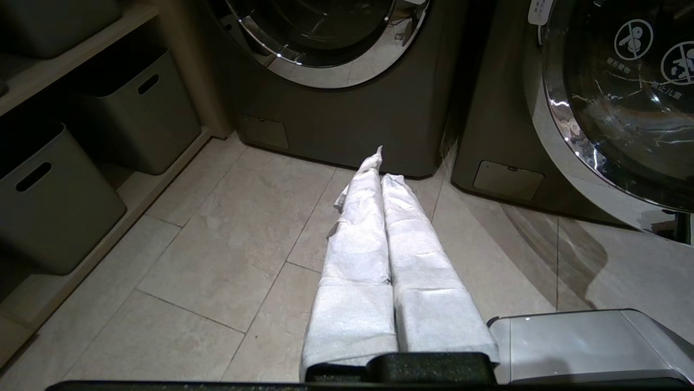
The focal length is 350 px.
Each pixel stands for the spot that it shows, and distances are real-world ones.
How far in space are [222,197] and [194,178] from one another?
0.14m

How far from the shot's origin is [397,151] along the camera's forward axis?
1.05m

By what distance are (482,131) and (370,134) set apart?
11.78 inches

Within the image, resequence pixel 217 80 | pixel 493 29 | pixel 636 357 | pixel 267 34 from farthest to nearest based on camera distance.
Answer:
pixel 217 80 > pixel 267 34 > pixel 493 29 > pixel 636 357

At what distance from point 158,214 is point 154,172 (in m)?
0.13

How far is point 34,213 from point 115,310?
292 millimetres

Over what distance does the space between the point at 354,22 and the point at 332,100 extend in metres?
0.22

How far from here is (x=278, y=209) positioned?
1.08 m

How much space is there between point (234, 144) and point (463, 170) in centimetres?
76.9

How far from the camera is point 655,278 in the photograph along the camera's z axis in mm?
884

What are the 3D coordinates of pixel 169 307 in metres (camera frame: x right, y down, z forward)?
(-0.442, 0.273, 0.903)

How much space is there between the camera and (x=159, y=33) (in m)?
1.00

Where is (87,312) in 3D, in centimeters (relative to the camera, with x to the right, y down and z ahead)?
(-65.1, 28.6, 90.6)

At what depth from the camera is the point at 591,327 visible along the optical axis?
575 millimetres

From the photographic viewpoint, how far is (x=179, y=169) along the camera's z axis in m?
1.18

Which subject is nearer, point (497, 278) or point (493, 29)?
point (493, 29)

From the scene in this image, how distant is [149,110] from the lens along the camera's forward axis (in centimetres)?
100.6

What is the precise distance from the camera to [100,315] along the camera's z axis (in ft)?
2.95

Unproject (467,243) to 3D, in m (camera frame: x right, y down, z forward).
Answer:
(0.329, 0.120, 0.978)

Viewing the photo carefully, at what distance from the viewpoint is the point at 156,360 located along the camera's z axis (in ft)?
2.70

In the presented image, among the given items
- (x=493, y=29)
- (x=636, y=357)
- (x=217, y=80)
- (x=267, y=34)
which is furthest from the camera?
(x=217, y=80)

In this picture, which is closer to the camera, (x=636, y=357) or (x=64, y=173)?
(x=636, y=357)

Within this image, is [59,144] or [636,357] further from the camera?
[59,144]
